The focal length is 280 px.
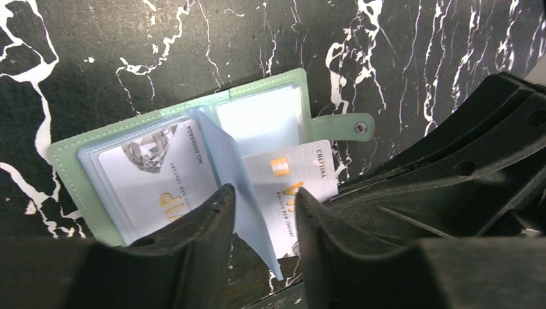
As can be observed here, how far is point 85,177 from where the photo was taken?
14.4 cm

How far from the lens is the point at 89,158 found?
0.14 m

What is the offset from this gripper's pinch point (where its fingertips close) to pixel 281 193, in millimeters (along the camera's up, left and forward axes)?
(-2, -10, 6)

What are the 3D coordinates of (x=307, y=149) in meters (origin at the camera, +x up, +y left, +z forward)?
(0.004, -0.020, 0.141)

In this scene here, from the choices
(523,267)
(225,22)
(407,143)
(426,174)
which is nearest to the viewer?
(523,267)

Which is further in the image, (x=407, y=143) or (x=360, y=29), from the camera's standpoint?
(x=407, y=143)

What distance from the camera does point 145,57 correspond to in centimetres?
15.1

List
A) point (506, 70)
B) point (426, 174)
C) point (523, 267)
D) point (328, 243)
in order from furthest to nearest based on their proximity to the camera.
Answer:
point (506, 70)
point (426, 174)
point (328, 243)
point (523, 267)

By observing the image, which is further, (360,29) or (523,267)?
(360,29)

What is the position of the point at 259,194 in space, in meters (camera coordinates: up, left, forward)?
(-0.021, 0.005, 0.156)

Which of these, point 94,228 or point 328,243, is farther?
point 94,228

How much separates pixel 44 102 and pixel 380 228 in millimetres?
187

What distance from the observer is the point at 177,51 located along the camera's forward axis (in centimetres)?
15.8

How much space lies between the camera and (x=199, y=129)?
165 mm

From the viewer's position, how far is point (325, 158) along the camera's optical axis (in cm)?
14.3

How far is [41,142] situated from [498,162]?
21.5 centimetres

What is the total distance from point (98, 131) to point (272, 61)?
114 millimetres

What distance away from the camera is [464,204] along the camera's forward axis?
146mm

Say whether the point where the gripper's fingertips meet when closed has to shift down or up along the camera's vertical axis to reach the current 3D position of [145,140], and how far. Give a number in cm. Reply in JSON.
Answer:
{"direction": "up", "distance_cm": 2.7}

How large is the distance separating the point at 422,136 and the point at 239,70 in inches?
9.15

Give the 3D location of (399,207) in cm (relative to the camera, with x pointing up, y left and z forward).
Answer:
(-2.7, -7.1, 15.1)

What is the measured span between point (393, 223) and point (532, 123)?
0.252 feet

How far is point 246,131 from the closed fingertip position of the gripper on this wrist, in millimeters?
48

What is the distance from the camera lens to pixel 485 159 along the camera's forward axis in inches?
4.89

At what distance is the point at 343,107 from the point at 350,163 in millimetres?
55

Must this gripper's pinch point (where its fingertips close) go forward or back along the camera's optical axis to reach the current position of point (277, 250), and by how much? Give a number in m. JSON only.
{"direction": "forward", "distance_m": 0.032}

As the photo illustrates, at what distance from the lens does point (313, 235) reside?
8.5cm
